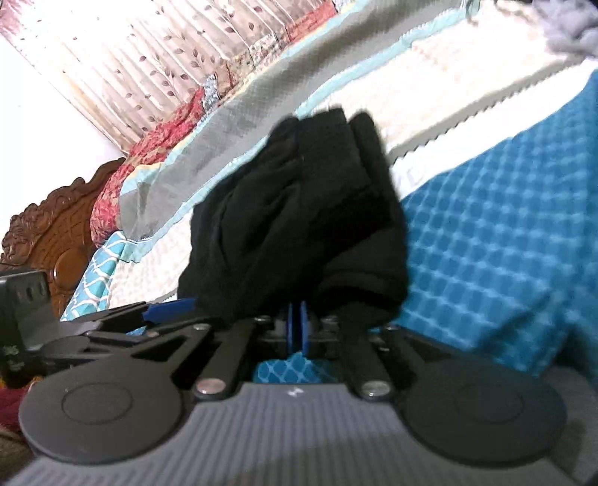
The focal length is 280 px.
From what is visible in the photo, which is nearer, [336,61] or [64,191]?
[336,61]

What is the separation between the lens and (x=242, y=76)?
1.01 metres

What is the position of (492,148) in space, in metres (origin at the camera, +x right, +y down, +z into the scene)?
(0.148, -0.069, 0.160)

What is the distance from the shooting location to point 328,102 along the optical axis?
45.3 centimetres

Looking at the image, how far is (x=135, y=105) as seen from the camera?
54.25 inches

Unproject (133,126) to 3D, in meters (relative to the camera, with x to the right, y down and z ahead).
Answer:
(-1.014, -0.739, 1.477)

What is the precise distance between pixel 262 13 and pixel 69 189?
4.456ft

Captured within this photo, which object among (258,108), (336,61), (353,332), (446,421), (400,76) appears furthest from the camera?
(258,108)

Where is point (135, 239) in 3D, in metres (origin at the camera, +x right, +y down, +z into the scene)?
(-0.603, -0.008, 0.955)

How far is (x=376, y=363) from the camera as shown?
65 millimetres

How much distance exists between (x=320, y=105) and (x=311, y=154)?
318mm

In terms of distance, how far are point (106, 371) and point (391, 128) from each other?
1.014 ft

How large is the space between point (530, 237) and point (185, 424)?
0.560ft

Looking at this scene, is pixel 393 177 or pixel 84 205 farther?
pixel 84 205

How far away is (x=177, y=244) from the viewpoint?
1.964 ft

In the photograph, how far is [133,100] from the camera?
1.36 m

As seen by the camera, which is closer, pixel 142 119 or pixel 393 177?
pixel 393 177

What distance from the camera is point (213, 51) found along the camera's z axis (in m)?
1.18

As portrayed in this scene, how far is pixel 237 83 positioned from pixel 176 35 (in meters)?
0.59

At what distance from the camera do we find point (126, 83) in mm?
1270

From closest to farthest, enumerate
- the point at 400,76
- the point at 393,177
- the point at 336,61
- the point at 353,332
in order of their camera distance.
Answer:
the point at 353,332
the point at 393,177
the point at 400,76
the point at 336,61

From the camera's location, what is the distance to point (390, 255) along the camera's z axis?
6.50 inches

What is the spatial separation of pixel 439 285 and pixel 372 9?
705 millimetres
